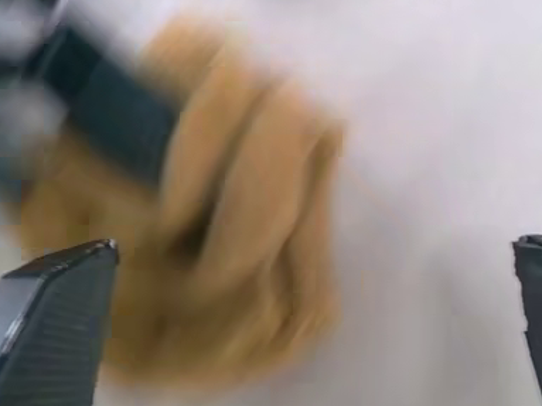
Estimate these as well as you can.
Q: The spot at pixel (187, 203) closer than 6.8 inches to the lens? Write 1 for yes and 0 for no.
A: 1
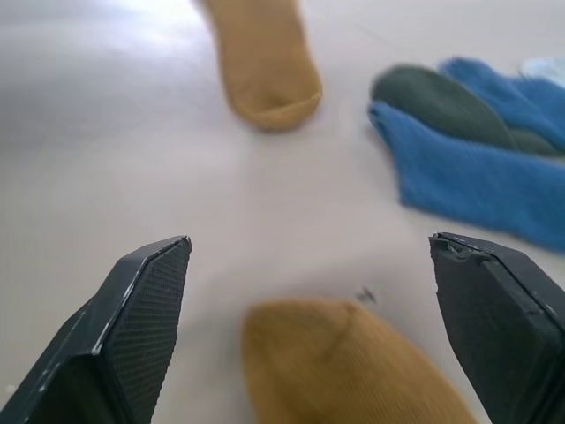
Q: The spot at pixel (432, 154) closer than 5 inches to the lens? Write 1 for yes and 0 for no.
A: 0
